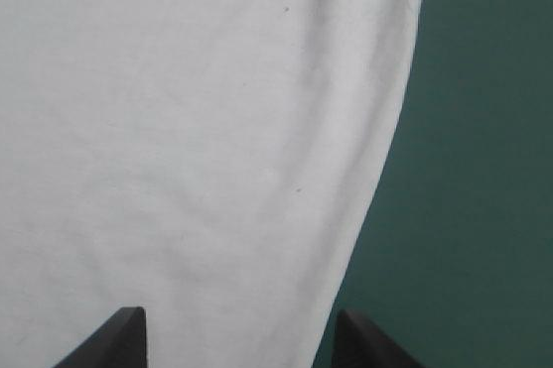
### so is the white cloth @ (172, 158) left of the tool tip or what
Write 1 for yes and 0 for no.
1

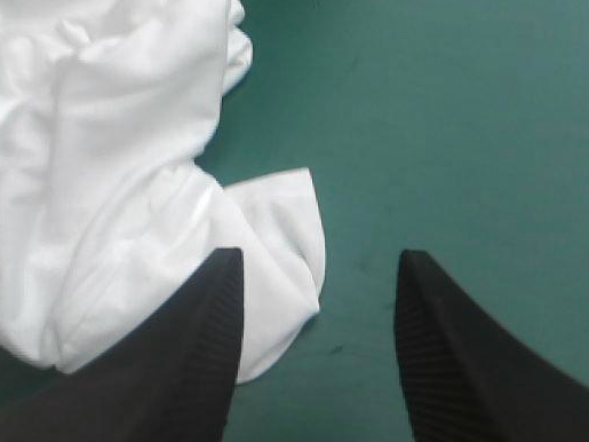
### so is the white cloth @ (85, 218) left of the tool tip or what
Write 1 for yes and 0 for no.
1

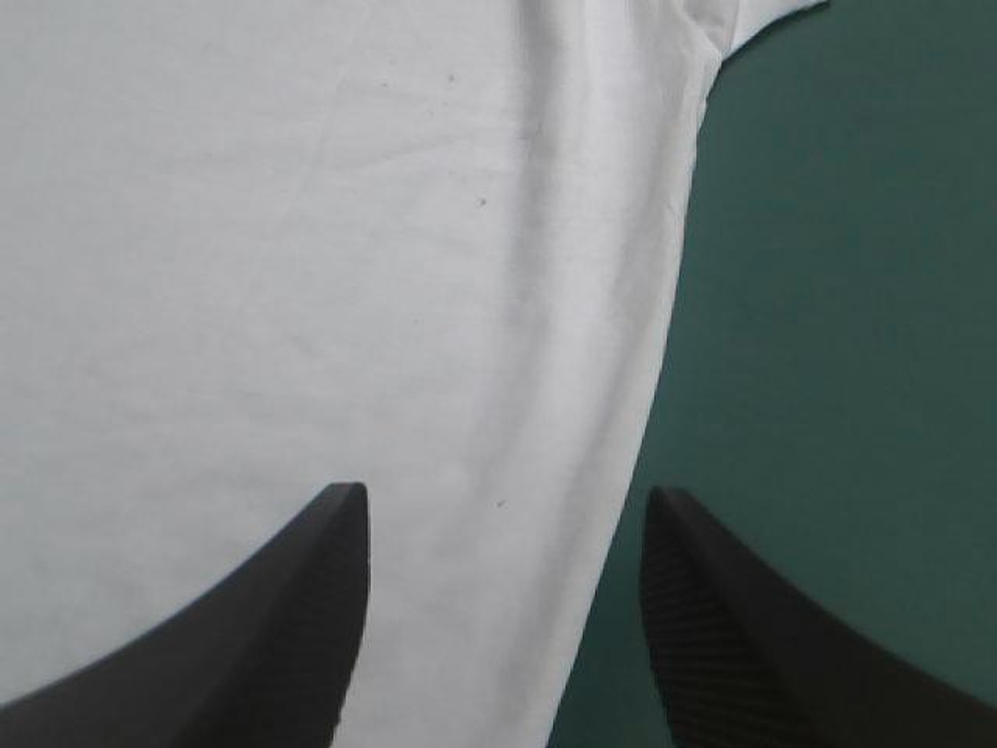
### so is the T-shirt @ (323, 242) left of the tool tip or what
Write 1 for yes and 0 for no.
1

